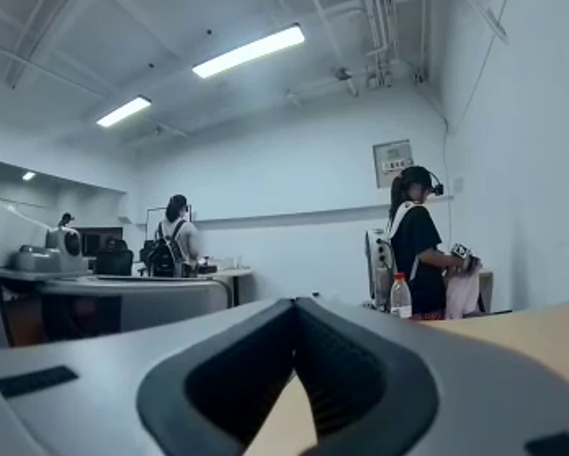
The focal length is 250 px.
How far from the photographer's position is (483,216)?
1.768 metres

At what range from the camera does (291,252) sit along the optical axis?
10.909ft

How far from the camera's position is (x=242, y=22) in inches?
81.33

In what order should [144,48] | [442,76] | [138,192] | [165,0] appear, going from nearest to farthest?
1. [165,0]
2. [442,76]
3. [144,48]
4. [138,192]

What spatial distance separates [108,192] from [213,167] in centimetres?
303.9

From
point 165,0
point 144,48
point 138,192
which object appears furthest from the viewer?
point 138,192

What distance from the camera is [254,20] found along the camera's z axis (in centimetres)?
204.3

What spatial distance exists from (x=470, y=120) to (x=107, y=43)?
411.4 cm

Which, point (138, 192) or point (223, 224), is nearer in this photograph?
point (223, 224)

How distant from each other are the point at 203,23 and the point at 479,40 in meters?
2.646

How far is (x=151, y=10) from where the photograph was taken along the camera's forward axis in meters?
1.785

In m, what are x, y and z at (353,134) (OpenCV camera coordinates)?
(0.893, -1.168, 2.908)

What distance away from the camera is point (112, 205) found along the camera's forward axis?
499.1 cm

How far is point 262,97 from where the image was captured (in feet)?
9.887

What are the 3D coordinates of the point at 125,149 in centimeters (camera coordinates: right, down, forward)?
(-338.1, -152.4, 449.9)

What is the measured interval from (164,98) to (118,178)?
224.8 cm

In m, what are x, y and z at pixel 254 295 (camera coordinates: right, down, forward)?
(-0.430, 0.964, 3.565)

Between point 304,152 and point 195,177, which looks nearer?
point 304,152

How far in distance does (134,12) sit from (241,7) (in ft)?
3.798

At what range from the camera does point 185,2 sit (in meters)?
1.748

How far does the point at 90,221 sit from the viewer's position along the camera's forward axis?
16.152 feet

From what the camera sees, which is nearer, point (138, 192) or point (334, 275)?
point (334, 275)

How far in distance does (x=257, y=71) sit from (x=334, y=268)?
8.963 feet
